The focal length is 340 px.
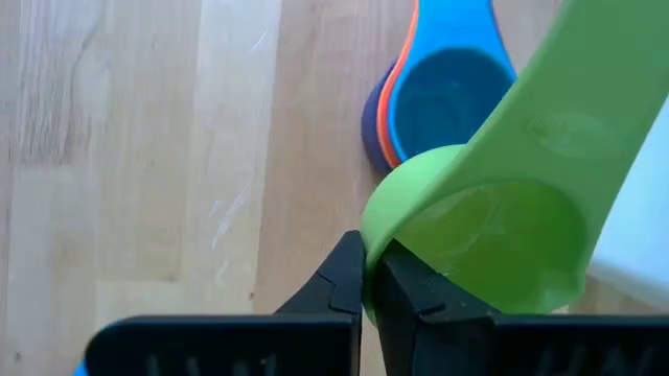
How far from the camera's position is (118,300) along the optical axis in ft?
0.671

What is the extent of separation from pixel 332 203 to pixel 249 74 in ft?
0.313

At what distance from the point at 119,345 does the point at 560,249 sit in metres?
0.107

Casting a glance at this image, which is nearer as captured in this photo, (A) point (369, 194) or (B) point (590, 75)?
(B) point (590, 75)

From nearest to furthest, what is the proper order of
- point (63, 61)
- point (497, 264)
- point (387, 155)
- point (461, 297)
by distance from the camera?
point (461, 297)
point (497, 264)
point (387, 155)
point (63, 61)

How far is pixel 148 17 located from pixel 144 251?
0.139m

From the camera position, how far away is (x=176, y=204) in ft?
0.675

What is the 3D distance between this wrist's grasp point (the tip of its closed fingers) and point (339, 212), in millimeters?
112

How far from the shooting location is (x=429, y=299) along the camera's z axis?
6.3 centimetres

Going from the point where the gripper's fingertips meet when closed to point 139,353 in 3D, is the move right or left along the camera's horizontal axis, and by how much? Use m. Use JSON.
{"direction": "left", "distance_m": 0.031}

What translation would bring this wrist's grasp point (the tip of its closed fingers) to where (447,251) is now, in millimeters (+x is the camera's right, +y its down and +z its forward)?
(26, 1, 1)

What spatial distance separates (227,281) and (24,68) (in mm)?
167

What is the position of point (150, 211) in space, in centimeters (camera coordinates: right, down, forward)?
(-11.4, 1.2, 20.4)

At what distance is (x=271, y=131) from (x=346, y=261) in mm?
148

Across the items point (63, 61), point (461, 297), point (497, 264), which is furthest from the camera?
point (63, 61)

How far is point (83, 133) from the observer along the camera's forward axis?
0.196 metres

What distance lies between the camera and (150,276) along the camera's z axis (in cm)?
20.6

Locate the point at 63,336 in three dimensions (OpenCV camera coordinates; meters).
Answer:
(-0.165, 0.088, 0.201)

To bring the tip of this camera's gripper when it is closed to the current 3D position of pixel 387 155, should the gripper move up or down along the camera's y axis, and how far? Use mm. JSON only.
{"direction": "up", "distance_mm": 37}

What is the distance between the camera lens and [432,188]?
3.05 inches

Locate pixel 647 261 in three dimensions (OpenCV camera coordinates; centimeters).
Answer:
(17.1, 3.9, 18.4)

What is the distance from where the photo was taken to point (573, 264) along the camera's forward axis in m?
0.097

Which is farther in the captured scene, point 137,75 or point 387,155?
point 137,75

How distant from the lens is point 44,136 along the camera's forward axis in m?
0.193

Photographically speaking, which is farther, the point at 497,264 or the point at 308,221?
the point at 308,221

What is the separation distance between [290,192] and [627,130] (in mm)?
171

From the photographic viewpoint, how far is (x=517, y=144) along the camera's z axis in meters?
0.073
